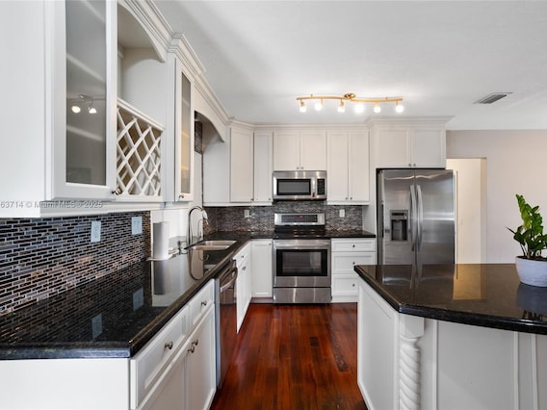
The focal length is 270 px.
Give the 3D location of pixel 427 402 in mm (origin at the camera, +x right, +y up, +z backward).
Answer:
(676, -867, -1153)

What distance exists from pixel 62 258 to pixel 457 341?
1792mm

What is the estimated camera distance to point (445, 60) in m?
1.98

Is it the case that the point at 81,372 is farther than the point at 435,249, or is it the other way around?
the point at 435,249

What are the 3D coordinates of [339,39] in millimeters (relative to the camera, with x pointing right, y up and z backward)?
(442, 1097, -1775)

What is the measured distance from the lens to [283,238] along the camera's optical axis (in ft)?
11.3

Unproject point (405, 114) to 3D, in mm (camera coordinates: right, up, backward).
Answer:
(1654, 1134, -3285)

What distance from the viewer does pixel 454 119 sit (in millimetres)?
3502

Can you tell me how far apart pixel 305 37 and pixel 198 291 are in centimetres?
169

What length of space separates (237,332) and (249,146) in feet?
7.71

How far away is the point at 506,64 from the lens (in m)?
2.03

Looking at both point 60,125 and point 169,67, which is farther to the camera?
point 169,67

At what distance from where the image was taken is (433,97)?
2.73 m

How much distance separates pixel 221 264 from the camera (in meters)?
1.90

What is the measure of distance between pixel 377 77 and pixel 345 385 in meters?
2.46

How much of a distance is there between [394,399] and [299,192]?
108 inches

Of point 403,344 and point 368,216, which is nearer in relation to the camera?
point 403,344

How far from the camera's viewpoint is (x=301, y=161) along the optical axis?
12.3 feet

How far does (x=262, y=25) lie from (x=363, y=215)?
119 inches

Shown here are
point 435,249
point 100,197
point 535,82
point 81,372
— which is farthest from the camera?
point 435,249

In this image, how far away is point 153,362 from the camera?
97 cm

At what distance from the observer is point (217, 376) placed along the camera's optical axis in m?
1.83

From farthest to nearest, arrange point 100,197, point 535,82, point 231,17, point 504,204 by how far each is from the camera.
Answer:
point 504,204
point 535,82
point 231,17
point 100,197
